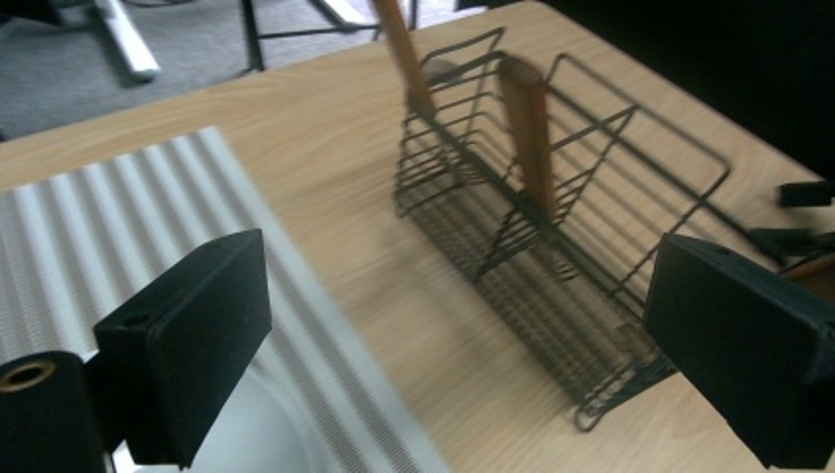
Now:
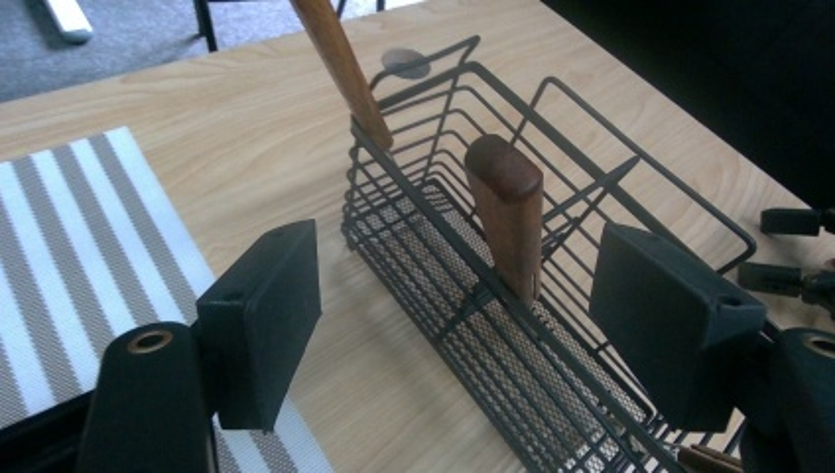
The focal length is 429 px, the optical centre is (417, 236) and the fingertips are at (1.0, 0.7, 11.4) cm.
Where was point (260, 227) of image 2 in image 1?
[326, 201]
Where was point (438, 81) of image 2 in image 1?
[472, 66]
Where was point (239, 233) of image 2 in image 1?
[307, 205]
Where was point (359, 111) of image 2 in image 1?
[412, 84]
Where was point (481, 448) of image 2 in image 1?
[518, 374]
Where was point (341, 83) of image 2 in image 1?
[401, 57]
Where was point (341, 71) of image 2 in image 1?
[399, 48]
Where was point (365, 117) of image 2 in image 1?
[417, 89]
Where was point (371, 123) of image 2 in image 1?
[421, 94]
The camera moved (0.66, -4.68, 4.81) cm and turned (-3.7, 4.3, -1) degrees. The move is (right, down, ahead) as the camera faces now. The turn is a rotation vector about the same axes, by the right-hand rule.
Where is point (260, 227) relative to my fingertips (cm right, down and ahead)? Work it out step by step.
In image 1: (326, 201)
Lens distortion: small
With the camera's turn undone = (326, 201) rotated by (3.7, -4.3, 1) degrees = (292, 170)
Shift in y = 170 − 227 = -57 px
Pixels from centre = 170 − 236 = -66 px
Depth = (focal length × move down − pixels from centre × move ahead) / shift = (429 × (-4.68) − (-66) × 4.81) / (-57) = (-2007.72 − (-317.46)) / (-57) = -1690.26 / (-57) = 29.7 cm
Right of the camera = (x − centre x) × depth / focal length = (260 − 417) × 29.7 / 429 = -10.9 cm
Down from the camera = (y − centre y) × depth / focal length = (227 − 236) × 29.7 / 429 = -0.6 cm
Offset = (right, down, depth) − fingertips = (-10.9, -0.6, 29.7) − (1.0, 0.7, 11.4) = (-11.9, -1.3, 18.3) cm
Is that point where the fingertips would close? no
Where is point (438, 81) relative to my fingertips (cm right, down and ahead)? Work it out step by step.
In image 1: (472, 66)
Lens distortion: small
With the camera's turn undone = (472, 66) rotated by (3.7, -4.3, 1) degrees = (444, 35)
Shift in y = 35 − 81 = -46 px
Pixels from centre = 35 − 236 = -201 px
Depth = (focal length × move down − pixels from centre × move ahead) / shift = (429 × (-4.68) − (-201) × 4.81) / (-46) = (-2007.72 − (-966.81)) / (-46) = -1040.91 / (-46) = 22.6 cm
Right of the camera = (x − centre x) × depth / focal length = (438 − 417) × 22.6 / 429 = 1.1 cm
Down from the camera = (y − centre y) × depth / focal length = (81 − 236) × 22.6 / 429 = -8.2 cm
Offset = (right, down, depth) − fingertips = (1.1, -8.2, 22.6) − (1.0, 0.7, 11.4) = (0.1, -8.9, 11.2) cm
Is that point where the fingertips would close? no
